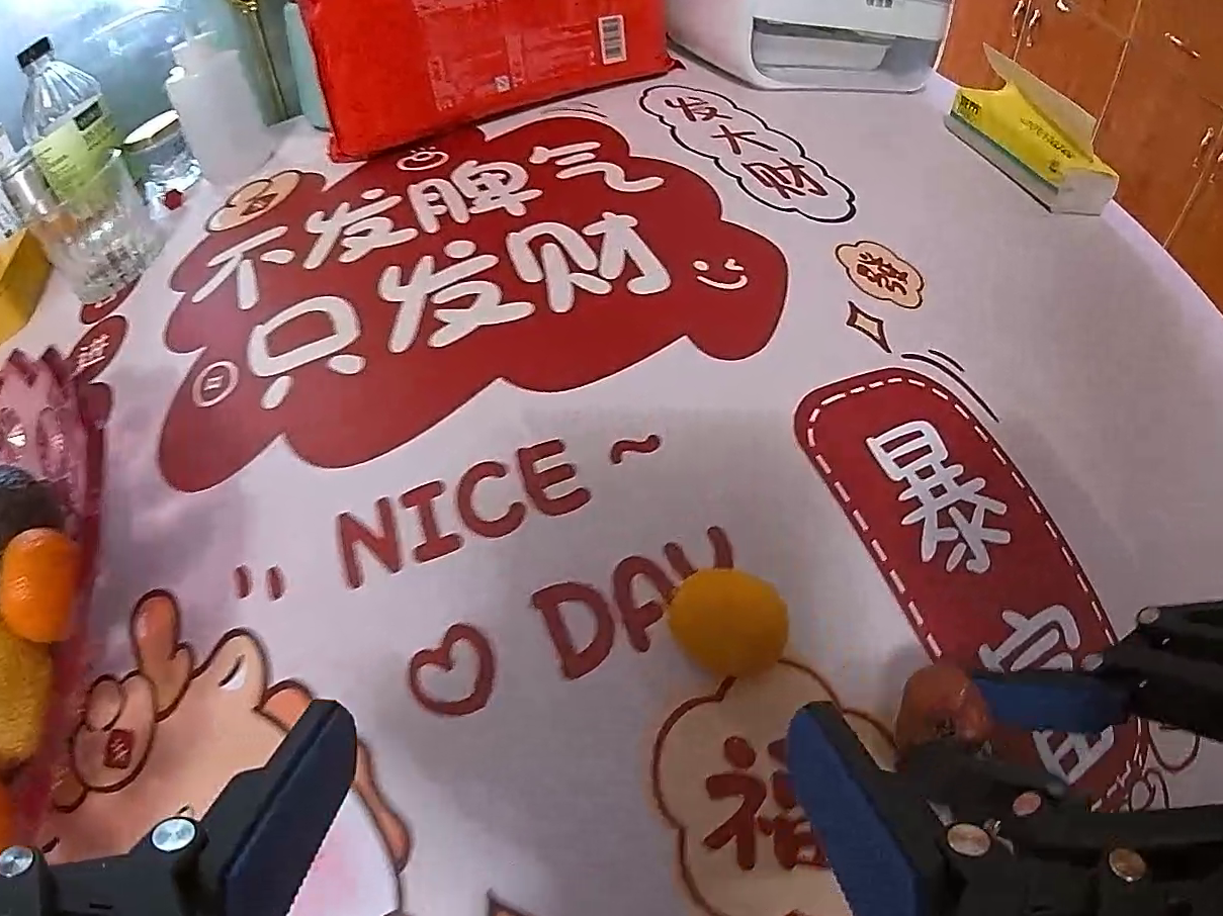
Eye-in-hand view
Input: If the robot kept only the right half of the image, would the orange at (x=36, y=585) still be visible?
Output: no
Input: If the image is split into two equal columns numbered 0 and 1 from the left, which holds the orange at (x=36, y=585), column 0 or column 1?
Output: column 0
